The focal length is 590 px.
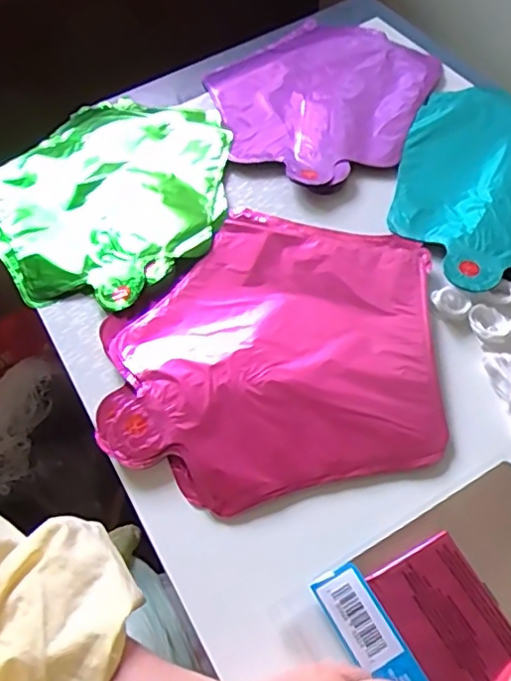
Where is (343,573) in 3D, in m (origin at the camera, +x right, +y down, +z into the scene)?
(0.053, 0.141, 0.367)

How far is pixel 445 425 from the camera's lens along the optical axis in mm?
415

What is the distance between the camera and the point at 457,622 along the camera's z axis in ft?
1.15

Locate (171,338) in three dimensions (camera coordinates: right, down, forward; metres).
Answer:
(-0.066, -0.002, 0.455)

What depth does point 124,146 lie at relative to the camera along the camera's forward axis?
57.6 centimetres

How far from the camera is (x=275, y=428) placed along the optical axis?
16.36 inches

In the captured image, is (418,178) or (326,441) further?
(418,178)

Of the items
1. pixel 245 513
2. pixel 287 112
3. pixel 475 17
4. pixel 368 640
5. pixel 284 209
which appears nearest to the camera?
pixel 368 640

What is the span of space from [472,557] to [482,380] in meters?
0.12

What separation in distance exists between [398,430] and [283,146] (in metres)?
0.30

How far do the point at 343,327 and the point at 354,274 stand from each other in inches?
2.11

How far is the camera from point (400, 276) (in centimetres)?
47.9

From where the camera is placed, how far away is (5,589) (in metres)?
0.33

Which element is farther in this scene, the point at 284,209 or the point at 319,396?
the point at 284,209

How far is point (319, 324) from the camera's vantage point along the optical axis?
1.499 feet

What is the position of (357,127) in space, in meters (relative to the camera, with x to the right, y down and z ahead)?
(0.100, -0.209, 0.574)

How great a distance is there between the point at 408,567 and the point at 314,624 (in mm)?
66

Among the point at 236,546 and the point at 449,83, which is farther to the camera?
the point at 449,83

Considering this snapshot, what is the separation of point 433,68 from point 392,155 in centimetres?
15.0

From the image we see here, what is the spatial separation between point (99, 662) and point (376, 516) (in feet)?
0.63

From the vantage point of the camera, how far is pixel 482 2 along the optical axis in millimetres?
1216

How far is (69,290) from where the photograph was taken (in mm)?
494

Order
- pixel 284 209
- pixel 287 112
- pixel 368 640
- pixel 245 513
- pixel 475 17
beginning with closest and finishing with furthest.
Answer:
pixel 368 640 → pixel 245 513 → pixel 284 209 → pixel 287 112 → pixel 475 17
